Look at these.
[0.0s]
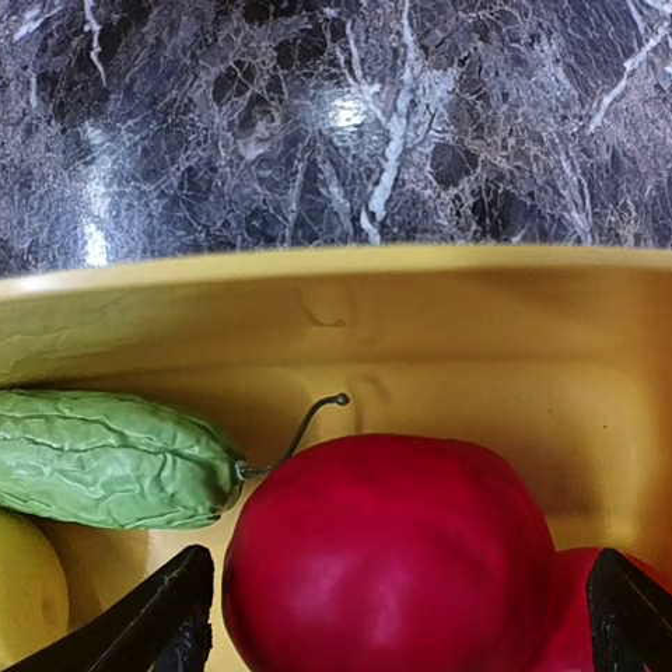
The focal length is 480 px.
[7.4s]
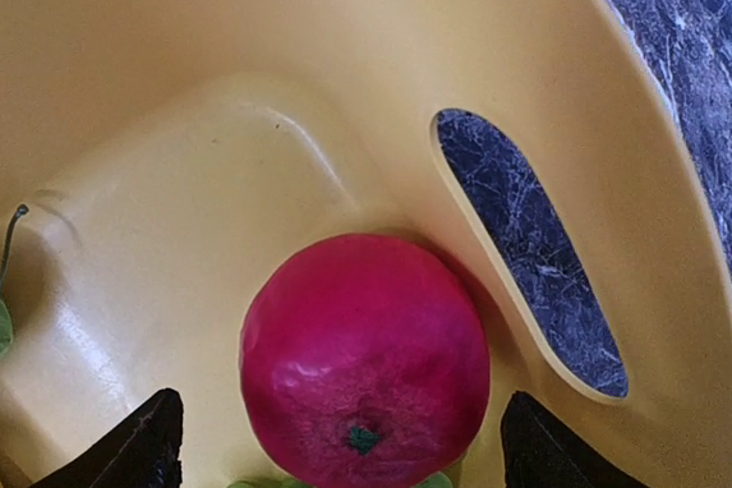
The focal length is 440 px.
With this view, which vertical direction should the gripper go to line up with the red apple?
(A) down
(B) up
(B)
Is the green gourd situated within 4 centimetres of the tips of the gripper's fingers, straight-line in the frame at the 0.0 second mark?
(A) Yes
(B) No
(B)
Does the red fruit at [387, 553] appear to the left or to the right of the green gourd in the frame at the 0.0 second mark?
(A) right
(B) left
(A)
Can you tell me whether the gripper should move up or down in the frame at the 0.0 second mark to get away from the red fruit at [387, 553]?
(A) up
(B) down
(B)
